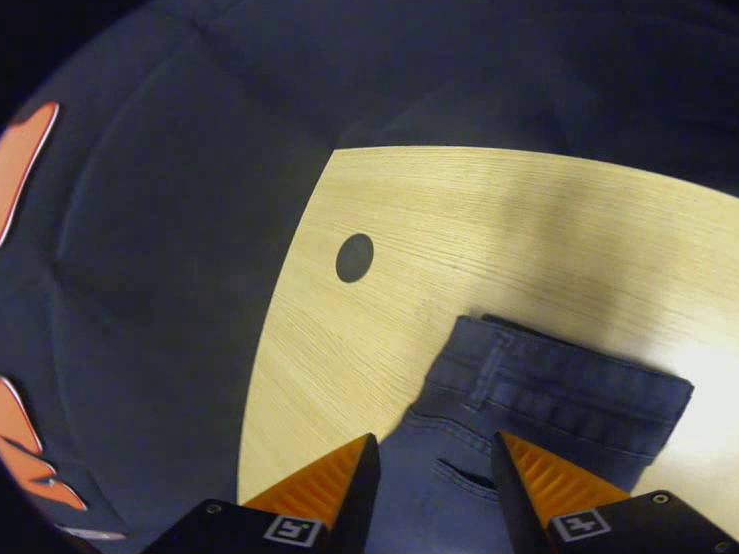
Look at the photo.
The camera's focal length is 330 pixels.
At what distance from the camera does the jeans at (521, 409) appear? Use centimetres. 17.2
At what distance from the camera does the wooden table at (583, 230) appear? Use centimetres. 19.2
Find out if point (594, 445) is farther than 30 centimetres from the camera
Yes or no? No.
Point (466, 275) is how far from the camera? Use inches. 9.8
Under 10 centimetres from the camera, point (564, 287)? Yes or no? No.
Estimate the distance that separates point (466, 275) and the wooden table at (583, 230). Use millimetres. 101
